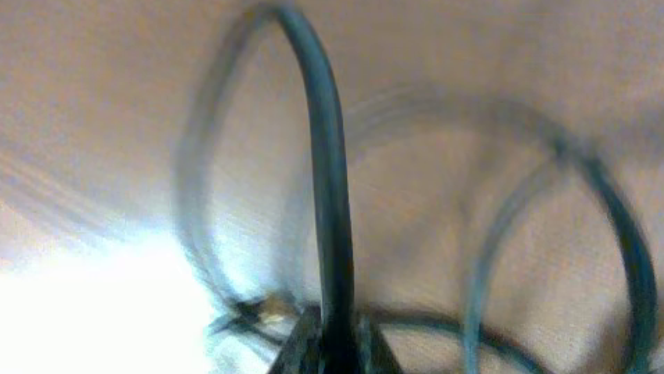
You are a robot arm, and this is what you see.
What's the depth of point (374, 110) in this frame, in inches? Around 8.6 inches.
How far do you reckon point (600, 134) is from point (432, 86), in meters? approx 0.072 meters
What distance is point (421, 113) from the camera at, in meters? It's 0.208 meters away.
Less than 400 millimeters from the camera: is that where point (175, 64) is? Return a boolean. True
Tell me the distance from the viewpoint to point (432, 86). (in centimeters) Somewhere near 20.6 centimeters.
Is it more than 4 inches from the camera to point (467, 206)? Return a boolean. True
